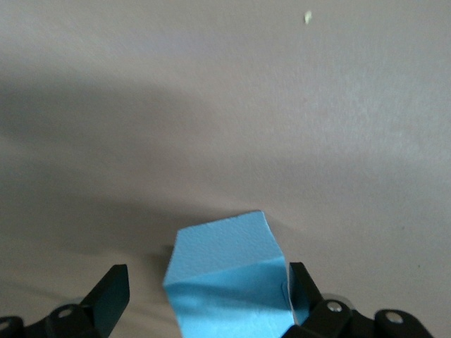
Prompt: What's the sideways correction so the jaws line up with the small pale crumb in inches?
Response: Right: 2.3 inches

Prompt: What's the sideways correction so the jaws line up with the light blue block in inches?
Response: Right: 0.4 inches

Prompt: By how much should the gripper move forward to bring its tips level with the small pale crumb in inches?
Response: About 0.4 inches

Prompt: What distance separates the light blue block from the camera in inches?
Response: About 5.4 inches

